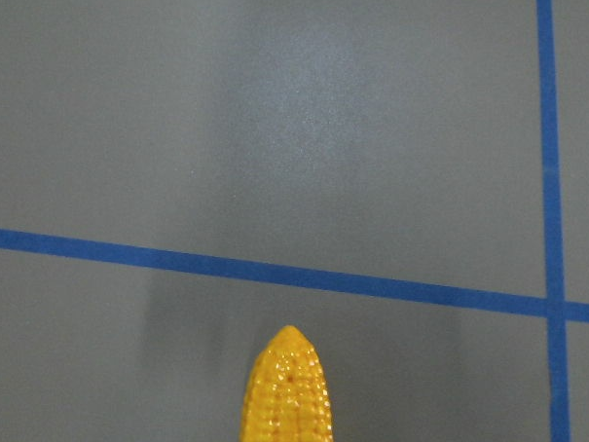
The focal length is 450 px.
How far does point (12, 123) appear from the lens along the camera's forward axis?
0.807 ft

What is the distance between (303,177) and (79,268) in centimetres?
12.6

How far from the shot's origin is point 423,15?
0.28 metres

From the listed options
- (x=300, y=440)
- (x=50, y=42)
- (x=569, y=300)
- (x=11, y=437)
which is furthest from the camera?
(x=50, y=42)

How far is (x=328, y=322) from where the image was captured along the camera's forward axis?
0.749 feet

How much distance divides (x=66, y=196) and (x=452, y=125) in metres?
0.22

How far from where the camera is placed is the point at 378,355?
22.6 cm

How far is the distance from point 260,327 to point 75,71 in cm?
17.9

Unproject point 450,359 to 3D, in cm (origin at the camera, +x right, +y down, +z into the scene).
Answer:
(7.9, 7.0, 22.7)

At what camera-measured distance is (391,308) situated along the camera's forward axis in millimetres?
232

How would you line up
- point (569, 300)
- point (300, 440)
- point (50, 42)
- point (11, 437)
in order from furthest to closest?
point (50, 42) > point (569, 300) > point (11, 437) > point (300, 440)

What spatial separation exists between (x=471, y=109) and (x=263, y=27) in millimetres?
132

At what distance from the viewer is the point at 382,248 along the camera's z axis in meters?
0.24

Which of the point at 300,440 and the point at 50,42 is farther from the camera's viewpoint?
the point at 50,42

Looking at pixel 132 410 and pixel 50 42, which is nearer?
pixel 132 410

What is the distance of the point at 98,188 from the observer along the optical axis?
239 mm

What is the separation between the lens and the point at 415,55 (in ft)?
0.89

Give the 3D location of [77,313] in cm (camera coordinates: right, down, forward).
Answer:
(-10.8, 4.6, 22.3)

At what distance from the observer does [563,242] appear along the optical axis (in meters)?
0.25

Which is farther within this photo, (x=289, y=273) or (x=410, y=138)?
(x=410, y=138)

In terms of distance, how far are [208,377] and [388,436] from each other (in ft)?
0.30

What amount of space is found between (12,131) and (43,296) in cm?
9.4

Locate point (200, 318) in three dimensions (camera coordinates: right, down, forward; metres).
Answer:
(-0.048, 0.049, 0.225)
